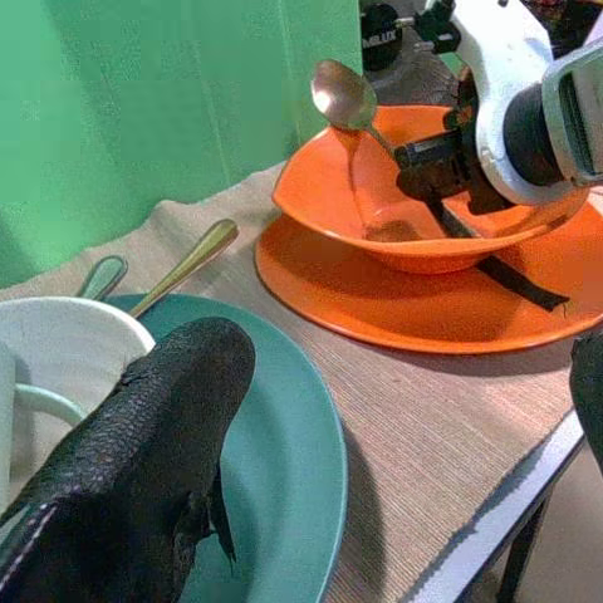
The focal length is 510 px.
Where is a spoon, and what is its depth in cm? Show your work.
Pixel: (343, 98)
Opposite edges: (345, 130), (369, 84)
Apparent span = sqrt((369 - 345)**2 + (130 - 84)**2) = 52 px
Physical span ~ 3.6 cm
Distance = focal length * physical span / apparent span = 510 * 3.6 / 52 = 35.3 cm
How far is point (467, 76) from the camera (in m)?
0.24
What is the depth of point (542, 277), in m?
0.29
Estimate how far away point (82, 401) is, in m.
0.21
